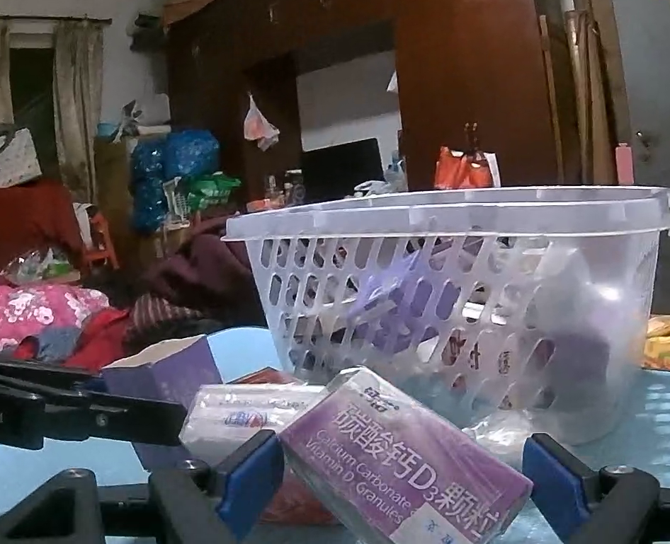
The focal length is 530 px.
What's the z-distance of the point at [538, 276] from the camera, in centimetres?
23.0 cm.
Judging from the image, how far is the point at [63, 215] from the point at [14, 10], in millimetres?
1710 mm.
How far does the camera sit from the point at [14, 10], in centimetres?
306.4 cm.
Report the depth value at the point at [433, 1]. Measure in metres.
2.376 m.
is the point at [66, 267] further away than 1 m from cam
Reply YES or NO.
YES.
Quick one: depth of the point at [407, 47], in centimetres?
251.9 cm.
